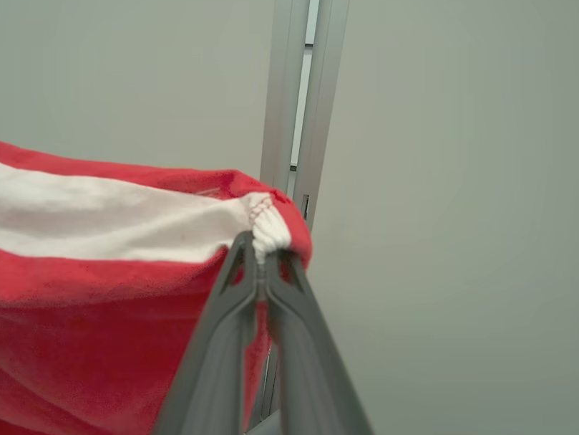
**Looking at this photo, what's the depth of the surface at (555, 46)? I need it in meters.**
0.370

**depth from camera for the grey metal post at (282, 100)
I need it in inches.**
16.7

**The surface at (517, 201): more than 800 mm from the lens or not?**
No.

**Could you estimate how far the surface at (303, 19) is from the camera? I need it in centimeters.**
38.9

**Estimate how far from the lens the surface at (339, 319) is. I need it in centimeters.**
50.6

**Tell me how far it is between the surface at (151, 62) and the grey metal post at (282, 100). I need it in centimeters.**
17.4

